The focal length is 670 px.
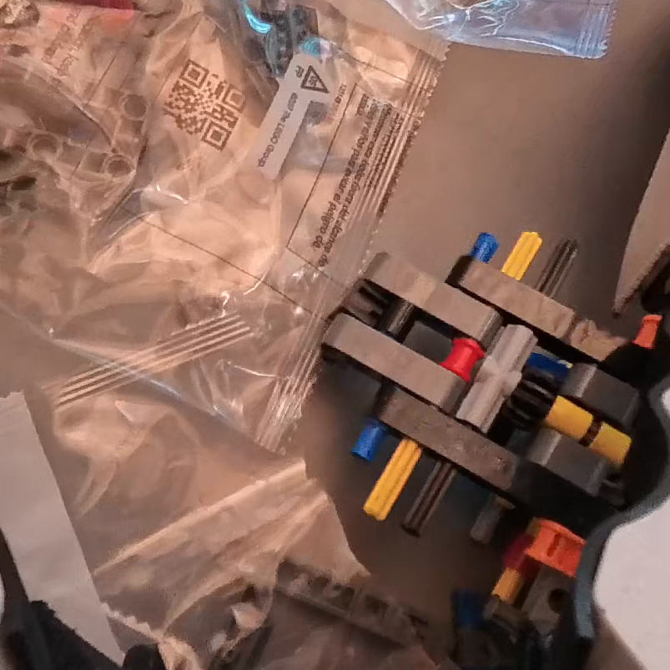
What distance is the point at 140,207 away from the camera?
0.152 metres

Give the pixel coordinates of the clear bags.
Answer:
(123, 112)

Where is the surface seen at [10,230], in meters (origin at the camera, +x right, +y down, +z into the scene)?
(-0.072, -0.023, 0.146)

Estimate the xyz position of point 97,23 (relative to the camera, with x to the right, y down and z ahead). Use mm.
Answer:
(-55, -71, 154)

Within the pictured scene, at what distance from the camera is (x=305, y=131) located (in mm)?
167

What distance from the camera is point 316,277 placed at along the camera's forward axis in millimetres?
162

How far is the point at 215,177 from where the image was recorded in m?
0.157

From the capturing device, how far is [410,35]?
18.6 centimetres

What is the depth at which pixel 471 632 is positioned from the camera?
14.6cm

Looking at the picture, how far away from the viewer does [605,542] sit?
77 mm

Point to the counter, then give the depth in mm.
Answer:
[522,112], 189 mm

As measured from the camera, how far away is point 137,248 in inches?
5.95

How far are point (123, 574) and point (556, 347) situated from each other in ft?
0.339
